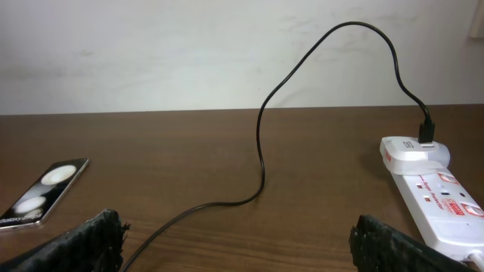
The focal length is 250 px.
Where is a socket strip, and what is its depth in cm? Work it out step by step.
Pixel: (431, 188)
Endpoints: (417, 224), (470, 197)
Size in pixels = sqrt((470 - 417)**2 + (224 - 197)**2) = 59 px
Actual size ~ 6.8 cm
Depth = focal length * actual size / size in pixels = 250 * 6.8 / 59 = 28.8 cm
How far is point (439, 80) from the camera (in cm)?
51.6
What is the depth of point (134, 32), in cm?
59.5
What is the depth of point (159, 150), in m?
0.50
